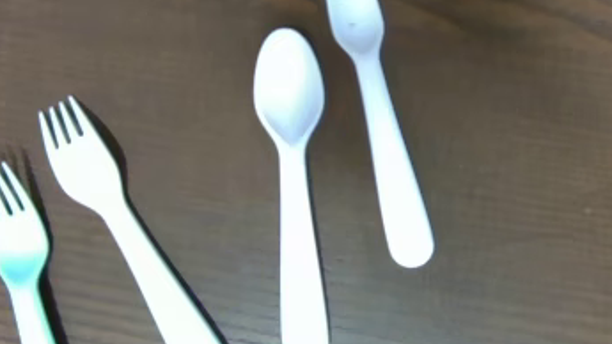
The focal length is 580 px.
What's the range from the camera to the spot at [252, 222]? It's roughly 28.8 centimeters from the lens.
What's the range from the camera to the spot at [302, 57]? It's roughly 28.3 centimeters from the lens.
What's the range from the camera to the spot at [38, 128]? It's roughly 30.1 centimeters from the lens.
What's the range from the camera to the spot at [77, 226]? It's roughly 29.5 centimeters from the lens.
